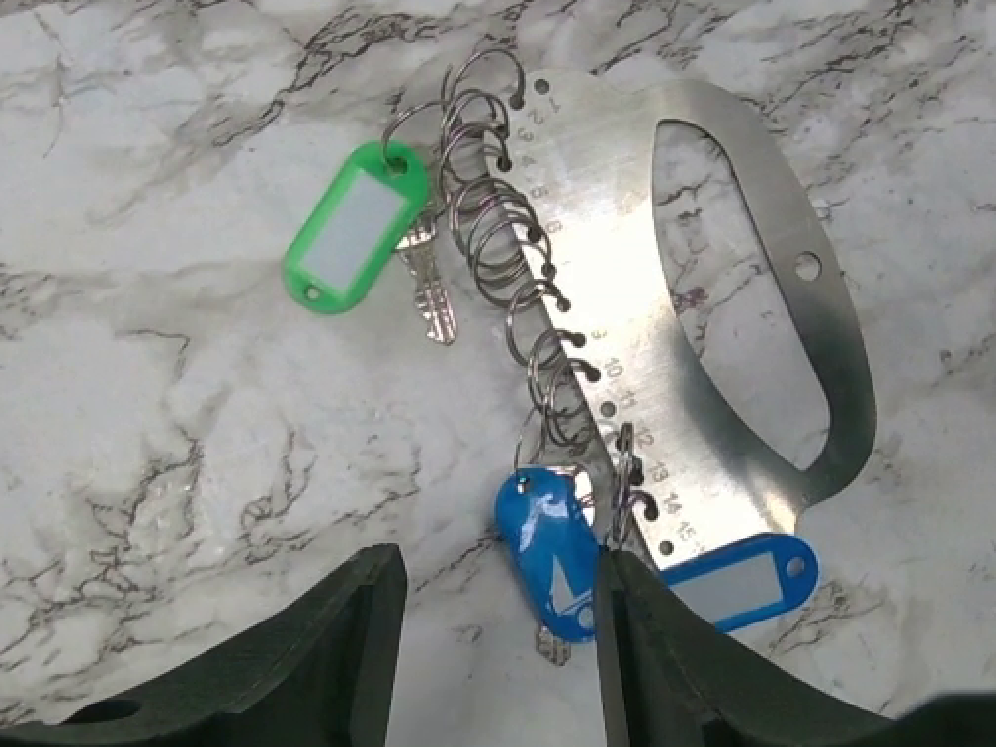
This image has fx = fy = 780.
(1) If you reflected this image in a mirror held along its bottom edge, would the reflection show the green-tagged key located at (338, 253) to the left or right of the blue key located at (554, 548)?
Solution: left
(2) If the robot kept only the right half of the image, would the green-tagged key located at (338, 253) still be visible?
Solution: no
